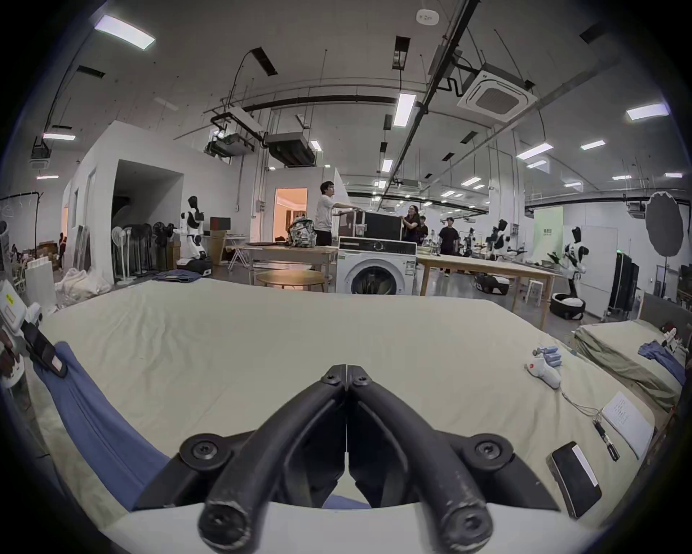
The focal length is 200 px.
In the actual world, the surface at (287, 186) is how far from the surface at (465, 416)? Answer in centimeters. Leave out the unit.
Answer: 709.1
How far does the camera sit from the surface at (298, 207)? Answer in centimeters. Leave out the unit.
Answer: 665.8
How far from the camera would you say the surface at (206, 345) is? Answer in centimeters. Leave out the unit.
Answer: 43.5
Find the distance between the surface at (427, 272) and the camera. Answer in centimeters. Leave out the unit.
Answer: 156.8
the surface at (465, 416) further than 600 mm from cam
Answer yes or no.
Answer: No
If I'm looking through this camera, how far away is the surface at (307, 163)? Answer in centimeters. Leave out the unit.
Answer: 585.7
